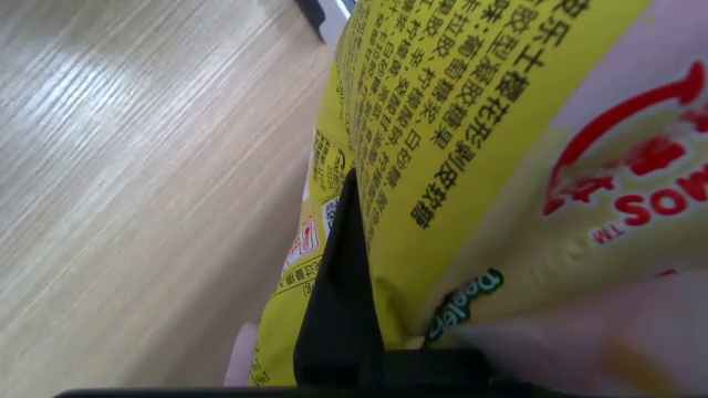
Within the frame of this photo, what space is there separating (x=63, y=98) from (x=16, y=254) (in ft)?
0.398

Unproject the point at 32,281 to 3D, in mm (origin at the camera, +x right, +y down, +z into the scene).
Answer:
(-247, 64, 271)

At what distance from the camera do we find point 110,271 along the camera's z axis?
1.003ft

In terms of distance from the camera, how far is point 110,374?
358 mm

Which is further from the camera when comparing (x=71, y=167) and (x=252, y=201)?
(x=252, y=201)

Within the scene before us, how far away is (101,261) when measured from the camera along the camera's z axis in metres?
0.297

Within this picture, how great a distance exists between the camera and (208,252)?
0.365 metres

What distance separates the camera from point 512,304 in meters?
0.061

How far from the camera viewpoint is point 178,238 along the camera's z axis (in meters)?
0.334

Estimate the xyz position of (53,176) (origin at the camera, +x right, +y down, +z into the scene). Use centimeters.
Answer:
(-21.0, -1.5, 24.7)

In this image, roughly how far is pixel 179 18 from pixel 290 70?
101mm

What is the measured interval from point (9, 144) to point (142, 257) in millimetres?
132

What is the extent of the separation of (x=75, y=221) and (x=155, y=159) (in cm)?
7.4

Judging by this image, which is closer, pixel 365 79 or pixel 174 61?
pixel 365 79

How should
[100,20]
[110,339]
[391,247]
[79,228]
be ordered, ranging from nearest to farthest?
[391,247] → [100,20] → [79,228] → [110,339]

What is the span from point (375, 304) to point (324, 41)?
31.3cm

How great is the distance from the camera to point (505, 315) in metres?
0.062

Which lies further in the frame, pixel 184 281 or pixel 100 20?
pixel 184 281

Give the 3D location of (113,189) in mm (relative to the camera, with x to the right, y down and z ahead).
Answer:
(-188, -6, 275)

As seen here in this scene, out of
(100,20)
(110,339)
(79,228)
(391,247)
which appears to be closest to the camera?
(391,247)

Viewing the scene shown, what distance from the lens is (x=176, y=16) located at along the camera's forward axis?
0.247 meters

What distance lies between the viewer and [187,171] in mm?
308

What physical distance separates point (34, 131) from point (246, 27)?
0.161 metres
